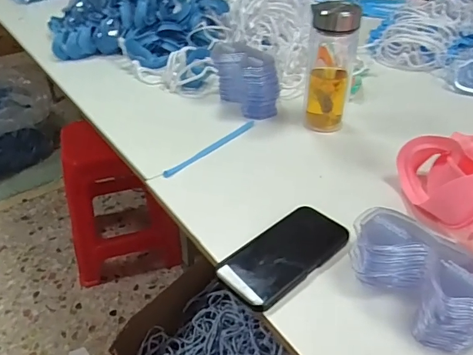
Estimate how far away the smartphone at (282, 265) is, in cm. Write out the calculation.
Edge pixels: (235, 293), (329, 218)
Real size across the view ≈ 14.3 cm
Size in the image = sqrt((329 - 235)^2 + (293 - 218)^2) = 120 px
Focal length ≈ 430 px
Depth = focal length * real size / size in the image = 430 * 14.3 / 120 = 51.2 cm
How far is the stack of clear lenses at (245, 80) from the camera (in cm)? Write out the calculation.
Edge pixels: (245, 44), (245, 117)
Real size across the view ≈ 13.8 cm
Size in the image = 117 - 44 = 73 px
Depth = focal length * real size / size in the image = 430 * 13.8 / 73 = 81.3 cm
